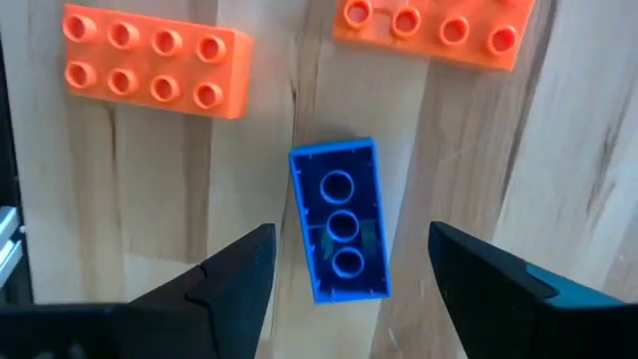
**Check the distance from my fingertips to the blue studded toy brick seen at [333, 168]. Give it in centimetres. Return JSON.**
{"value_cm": 2.8}

